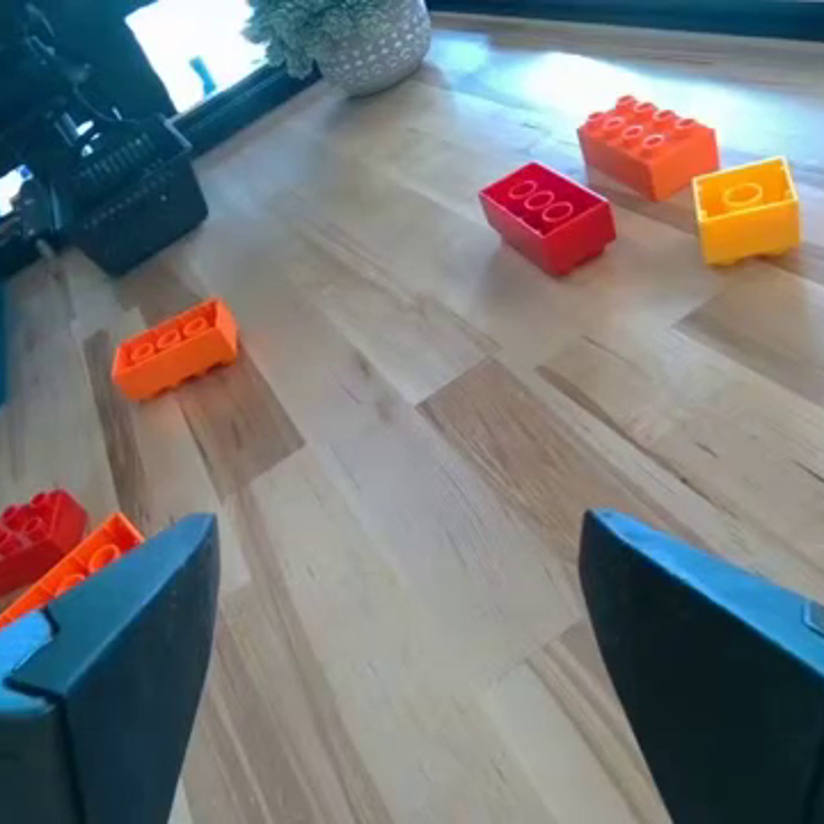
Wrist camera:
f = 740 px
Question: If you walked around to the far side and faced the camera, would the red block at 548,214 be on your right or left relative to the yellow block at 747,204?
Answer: Right

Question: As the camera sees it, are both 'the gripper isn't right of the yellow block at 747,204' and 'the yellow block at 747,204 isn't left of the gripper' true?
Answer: Yes

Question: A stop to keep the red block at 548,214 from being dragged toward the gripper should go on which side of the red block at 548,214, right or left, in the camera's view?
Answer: Left

